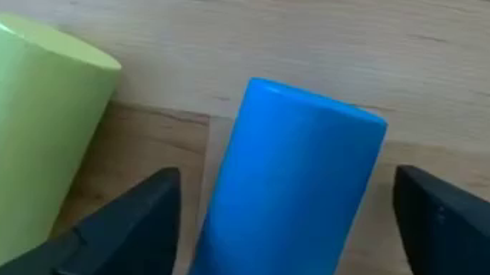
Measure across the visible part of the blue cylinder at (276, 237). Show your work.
Real size ≈ 2.7 cm
Endpoints: (207, 215), (338, 258)
Size in pixels = √((338 − 207)² + (258 − 215)²) = 138 px
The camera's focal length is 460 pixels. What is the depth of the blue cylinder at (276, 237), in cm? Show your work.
Distance from the camera = focal length × real size ÷ size in pixels = 460 × 2.7 ÷ 138 = 9.0 cm
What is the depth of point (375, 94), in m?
0.112
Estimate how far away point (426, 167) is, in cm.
11.2
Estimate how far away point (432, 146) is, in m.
0.112
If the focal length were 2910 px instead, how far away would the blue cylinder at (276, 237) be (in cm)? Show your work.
Distance from the camera = focal length × real size ÷ size in pixels = 2910 × 2.7 ÷ 138 = 56.9 cm
